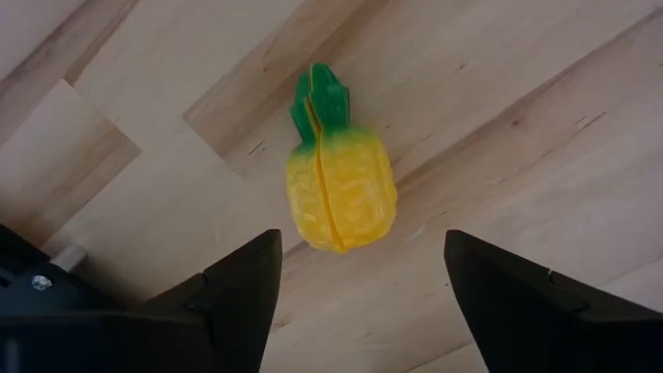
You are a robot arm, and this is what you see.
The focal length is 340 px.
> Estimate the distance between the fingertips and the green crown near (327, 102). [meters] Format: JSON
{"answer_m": 0.061}
